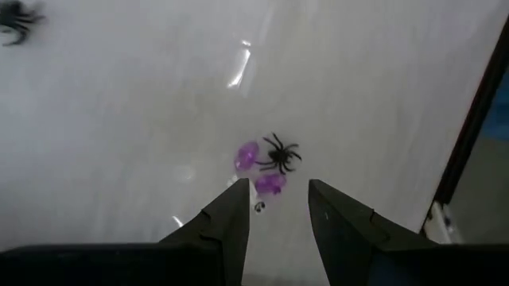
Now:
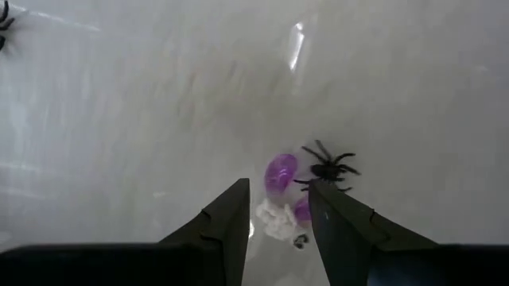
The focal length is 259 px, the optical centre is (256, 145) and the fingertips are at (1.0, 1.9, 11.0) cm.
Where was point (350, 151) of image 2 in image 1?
[296, 142]
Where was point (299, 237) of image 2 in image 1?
[258, 203]
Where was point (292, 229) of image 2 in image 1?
[253, 198]
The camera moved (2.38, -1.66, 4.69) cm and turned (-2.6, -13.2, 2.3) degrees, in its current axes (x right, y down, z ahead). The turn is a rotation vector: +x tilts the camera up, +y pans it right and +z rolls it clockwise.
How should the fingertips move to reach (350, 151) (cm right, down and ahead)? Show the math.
In image 1: (296, 142)
Lens distortion: small
Without the rotation = (296, 142) rotated by (2.6, 13.2, -2.3) degrees = (360, 127)
Disparity in y = 127 - 151 = -24 px
Pixels from centre = 127 - 145 = -18 px
Depth = (focal length × move down - pixels from centre × move ahead) / disparity = (259 × (-1.66) - (-18) × 4.69) / (-24) = (-429.94 - (-84.42)) / (-24) = -345.52 / (-24) = 14.4 cm
Right of the camera = (x - centre x) × depth / focal length = (350 - 256) × 14.4 / 259 = 5.2 cm
Down from the camera = (y - centre y) × depth / focal length = (151 - 145) × 14.4 / 259 = 0.3 cm
Offset = (right, down, depth) - fingertips = (5.2, 0.3, 14.4) - (1.0, 1.9, 11.0) = (4.2, -1.6, 3.4) cm
Between the fingers? no
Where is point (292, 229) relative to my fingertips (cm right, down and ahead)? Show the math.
In image 1: (253, 198)
Lens distortion: small
Without the rotation = (253, 198) rotated by (2.6, 13.2, -2.3) degrees = (315, 186)
Disparity in y = 186 - 229 = -43 px
Pixels from centre = 186 - 145 = 41 px
Depth = (focal length × move down - pixels from centre × move ahead) / disparity = (259 × (-1.66) - 41 × 4.69) / (-43) = (-429.94 - 192.29) / (-43) = -622.23 / (-43) = 14.5 cm
Right of the camera = (x - centre x) × depth / focal length = (292 - 256) × 14.5 / 259 = 2.0 cm
Down from the camera = (y - centre y) × depth / focal length = (229 - 145) × 14.5 / 259 = 4.7 cm
Offset = (right, down, depth) - fingertips = (2.0, 4.7, 14.5) - (1.0, 1.9, 11.0) = (1.0, 2.8, 3.5) cm
Between the fingers? no
